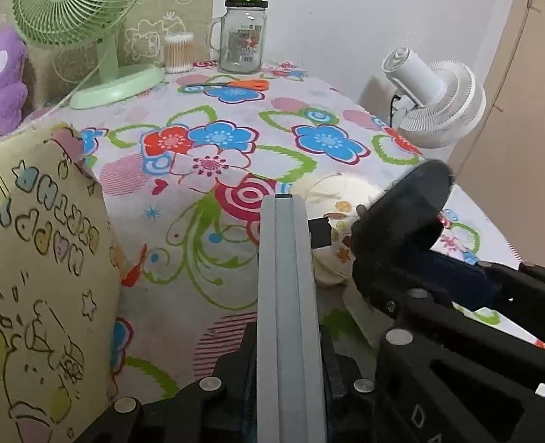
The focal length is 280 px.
Of the cotton-swab pot at x=179, y=51 and the grey calculator at x=288, y=341, which one is farther from the camera?

The cotton-swab pot.

Of the flowered tabletop at x=208, y=158 and the white fan at x=436, y=99, which one is farther from the camera?

The white fan.

Which lies at the greater depth: the surface at x=85, y=118 or the surface at x=207, y=167?

The surface at x=85, y=118.

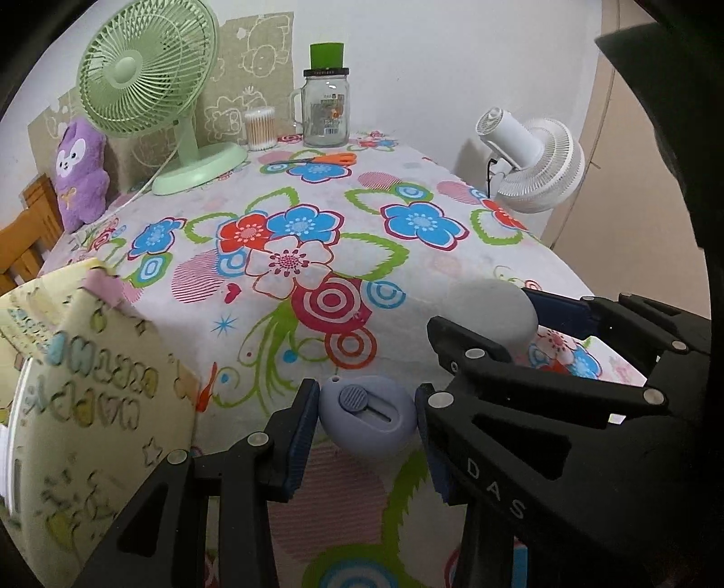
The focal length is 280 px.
Of the lavender oval cutter at x=366, y=418 and the cotton swab tub at x=260, y=129, which one is farther from the camera?

The cotton swab tub.

Of the flowered tablecloth at x=316, y=217 and the surface at x=545, y=290, which one is farther from the camera?

The flowered tablecloth at x=316, y=217.

Which lies at the greater depth: the surface at x=360, y=92 or the surface at x=260, y=206?

The surface at x=360, y=92.

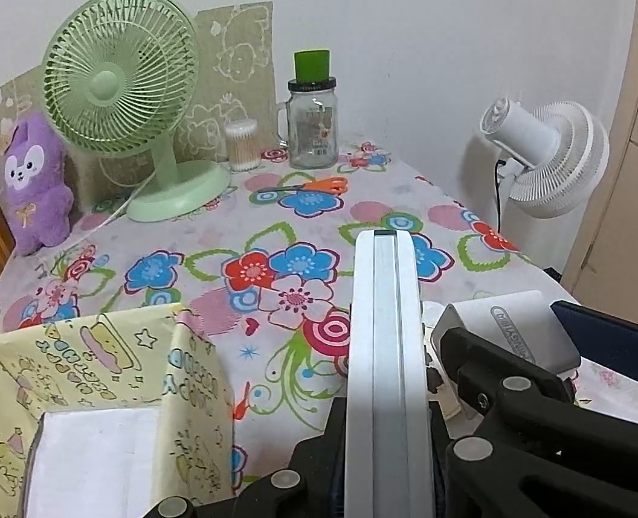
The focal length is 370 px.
Of the white block at x=88, y=471 and the surface at x=559, y=145, which one is farther from the camera?

The surface at x=559, y=145.

Of the flat white calculator at x=390, y=434 and the open yellow cartoon-printed box at x=185, y=368, which one is farther from the camera?

The open yellow cartoon-printed box.

Which lies at the greater depth: the surface at x=362, y=495 or the surface at x=281, y=212?

The surface at x=281, y=212.

